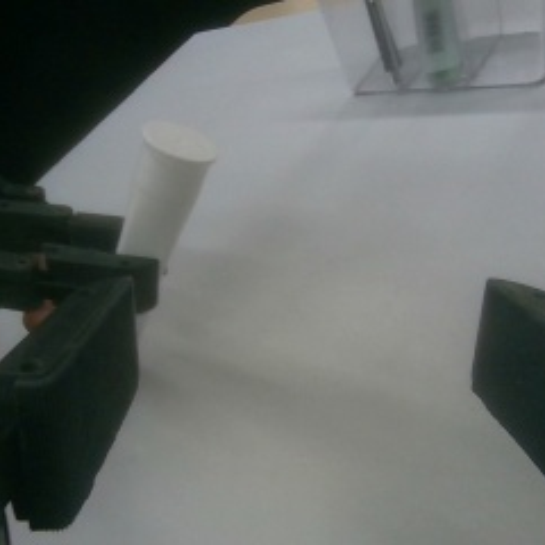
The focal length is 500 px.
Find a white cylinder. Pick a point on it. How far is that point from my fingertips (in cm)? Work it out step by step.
Where the fingertips would meet: at (299, 301), depth ≈ 11.2 cm
White cylinder: at (178, 153), depth ≈ 16.4 cm
Ahead = object depth - fingertip depth = 16.4 - 11.2 = 5.2 cm
Right of the fingertips ≈ -3.6 cm
Down from the fingertips ≈ -4.6 cm
Total distance = √(ahead² + right² + down²) = √(5.2² + (-3.6)² + (-4.6)²) = 7.8 cm
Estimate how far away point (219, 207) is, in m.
0.33
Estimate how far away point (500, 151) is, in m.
0.25
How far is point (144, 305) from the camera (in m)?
0.19
